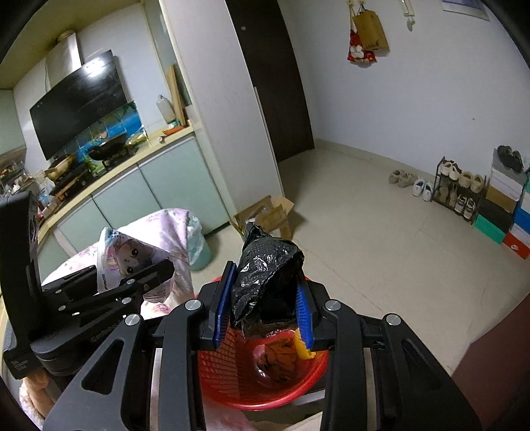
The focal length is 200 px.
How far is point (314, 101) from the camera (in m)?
1.906
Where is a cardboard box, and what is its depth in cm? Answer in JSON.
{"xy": [269, 213], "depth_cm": 108.2}
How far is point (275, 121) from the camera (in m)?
1.949
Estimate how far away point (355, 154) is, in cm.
187.1
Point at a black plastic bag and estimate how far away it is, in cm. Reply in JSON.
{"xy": [264, 289], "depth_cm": 9.4}
